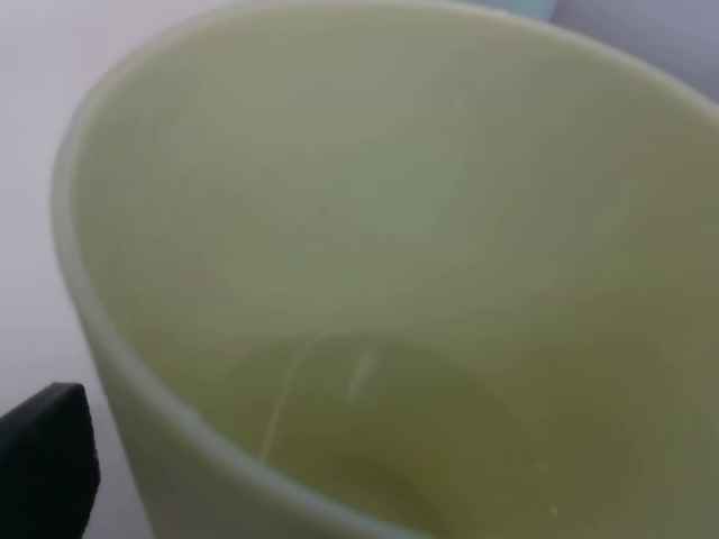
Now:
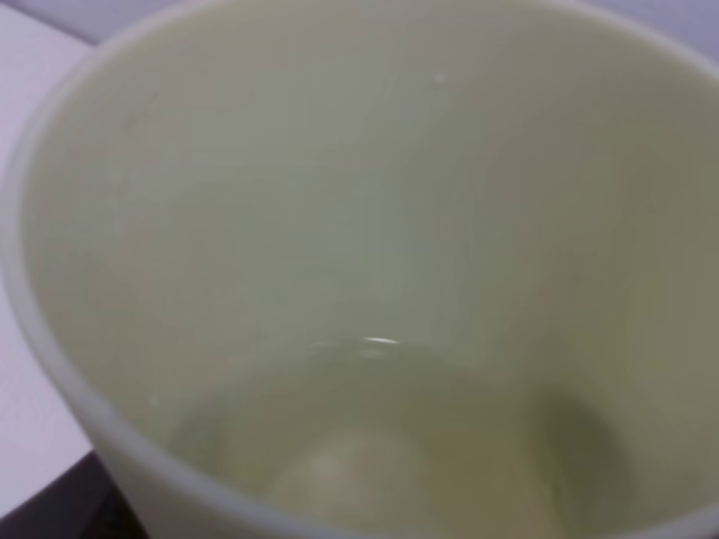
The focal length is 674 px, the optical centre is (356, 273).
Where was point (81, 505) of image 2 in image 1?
on the gripper
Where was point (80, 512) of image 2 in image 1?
on the gripper
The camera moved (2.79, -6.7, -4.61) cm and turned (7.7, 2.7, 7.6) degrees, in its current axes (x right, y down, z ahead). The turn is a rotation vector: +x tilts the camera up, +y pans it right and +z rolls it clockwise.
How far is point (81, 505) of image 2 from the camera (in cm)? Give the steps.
In image 1: it moves with the camera, so can't triangulate
Depth ≈ 9.3 cm
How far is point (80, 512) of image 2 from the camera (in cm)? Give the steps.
In image 1: it moves with the camera, so can't triangulate
Depth ≈ 9.2 cm
